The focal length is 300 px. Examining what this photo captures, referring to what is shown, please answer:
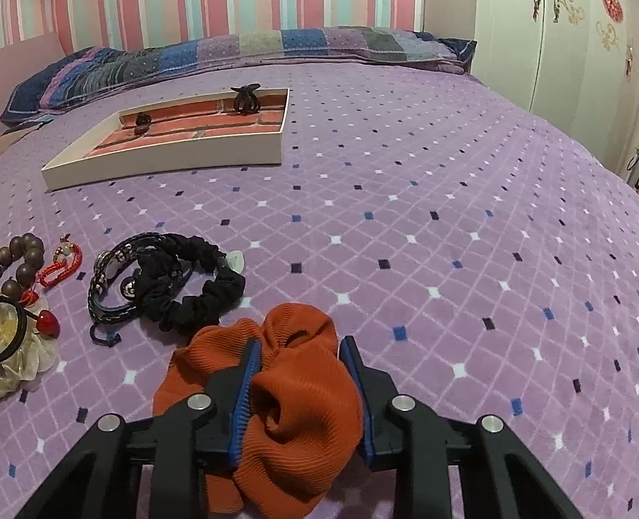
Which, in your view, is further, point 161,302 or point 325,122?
point 325,122

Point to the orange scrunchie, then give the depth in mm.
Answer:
(293, 416), 72 mm

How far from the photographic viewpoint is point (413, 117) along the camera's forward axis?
439 millimetres

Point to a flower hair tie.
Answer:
(7,347)

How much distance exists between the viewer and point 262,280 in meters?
0.173

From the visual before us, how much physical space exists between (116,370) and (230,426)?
3.90 inches

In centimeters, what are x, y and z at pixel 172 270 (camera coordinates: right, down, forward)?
(-8.4, 0.6, 16.0)

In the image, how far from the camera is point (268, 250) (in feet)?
0.631

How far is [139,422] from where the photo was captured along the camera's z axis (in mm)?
63

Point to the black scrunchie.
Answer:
[200, 293]

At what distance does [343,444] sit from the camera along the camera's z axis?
6.4cm

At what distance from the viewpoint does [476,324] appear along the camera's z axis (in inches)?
5.79

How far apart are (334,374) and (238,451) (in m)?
0.033

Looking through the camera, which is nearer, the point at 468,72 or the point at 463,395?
the point at 463,395

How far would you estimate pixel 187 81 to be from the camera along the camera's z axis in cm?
79.2

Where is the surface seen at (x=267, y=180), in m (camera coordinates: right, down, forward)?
(-0.046, -0.073, 0.268)

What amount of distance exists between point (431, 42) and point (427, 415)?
1.532 meters

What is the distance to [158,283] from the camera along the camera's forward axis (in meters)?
0.137

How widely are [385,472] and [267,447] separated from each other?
0.060 metres

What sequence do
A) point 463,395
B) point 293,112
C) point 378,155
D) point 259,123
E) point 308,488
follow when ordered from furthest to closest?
1. point 293,112
2. point 259,123
3. point 378,155
4. point 463,395
5. point 308,488
